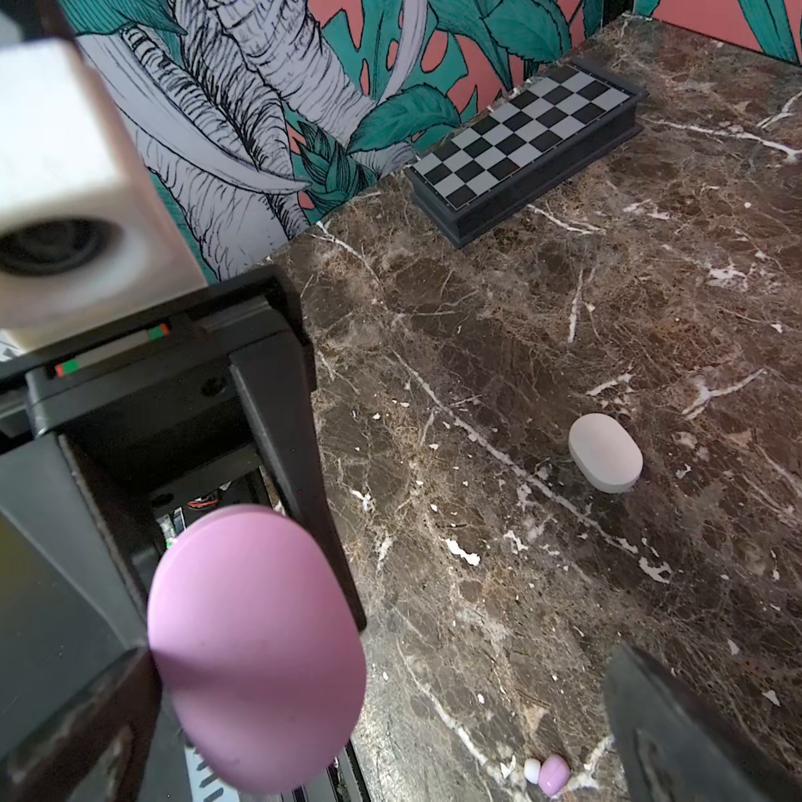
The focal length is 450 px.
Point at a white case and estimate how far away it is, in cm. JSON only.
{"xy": [604, 453], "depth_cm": 34.4}
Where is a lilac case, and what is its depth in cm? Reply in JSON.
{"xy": [258, 660], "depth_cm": 9.6}
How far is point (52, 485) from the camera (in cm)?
10.9
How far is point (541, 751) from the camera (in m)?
0.29
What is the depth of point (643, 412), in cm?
37.3
